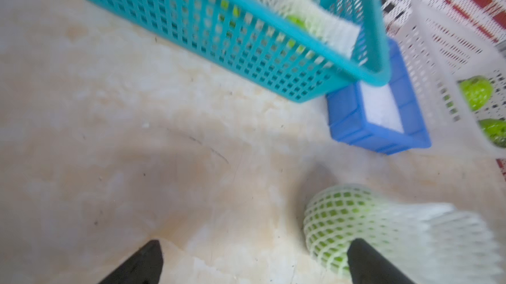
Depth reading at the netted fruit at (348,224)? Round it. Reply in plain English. Somewhere near 16cm.
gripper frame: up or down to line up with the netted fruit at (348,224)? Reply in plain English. Go down.
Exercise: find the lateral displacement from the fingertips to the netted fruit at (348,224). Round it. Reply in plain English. Should be 8cm right.
